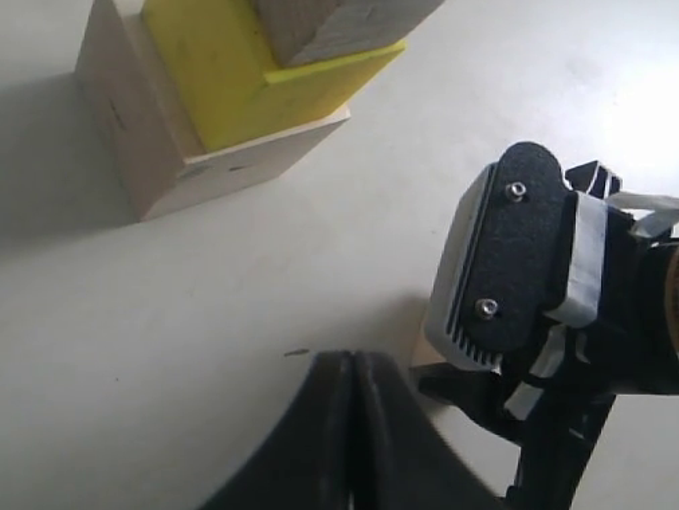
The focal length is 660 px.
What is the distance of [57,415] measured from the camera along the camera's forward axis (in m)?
0.278

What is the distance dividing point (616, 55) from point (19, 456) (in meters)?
0.492

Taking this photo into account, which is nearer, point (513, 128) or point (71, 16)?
point (71, 16)

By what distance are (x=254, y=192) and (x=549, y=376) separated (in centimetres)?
17.3

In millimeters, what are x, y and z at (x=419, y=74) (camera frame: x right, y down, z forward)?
(51, -116, 419)

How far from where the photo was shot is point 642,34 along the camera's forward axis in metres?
0.546

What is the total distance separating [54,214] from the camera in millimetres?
295

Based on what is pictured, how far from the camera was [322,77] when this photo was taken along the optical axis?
218mm

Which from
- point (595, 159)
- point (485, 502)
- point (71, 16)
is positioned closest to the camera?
point (485, 502)

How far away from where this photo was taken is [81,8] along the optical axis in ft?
1.061

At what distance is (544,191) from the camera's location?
0.244 metres

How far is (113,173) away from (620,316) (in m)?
0.228

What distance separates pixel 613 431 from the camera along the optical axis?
0.423 metres

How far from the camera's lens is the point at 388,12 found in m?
0.191

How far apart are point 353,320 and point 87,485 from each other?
146 mm

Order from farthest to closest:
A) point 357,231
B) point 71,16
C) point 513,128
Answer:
point 513,128 > point 357,231 > point 71,16

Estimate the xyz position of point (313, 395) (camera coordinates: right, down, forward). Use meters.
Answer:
(-0.004, 0.020, 0.098)

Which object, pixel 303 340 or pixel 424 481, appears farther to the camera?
pixel 303 340

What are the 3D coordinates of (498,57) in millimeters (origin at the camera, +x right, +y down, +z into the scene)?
(112, -139, 458)

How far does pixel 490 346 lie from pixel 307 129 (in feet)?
0.385

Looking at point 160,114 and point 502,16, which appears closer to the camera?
point 160,114

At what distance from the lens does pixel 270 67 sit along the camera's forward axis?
201 millimetres

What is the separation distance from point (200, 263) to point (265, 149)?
75 mm
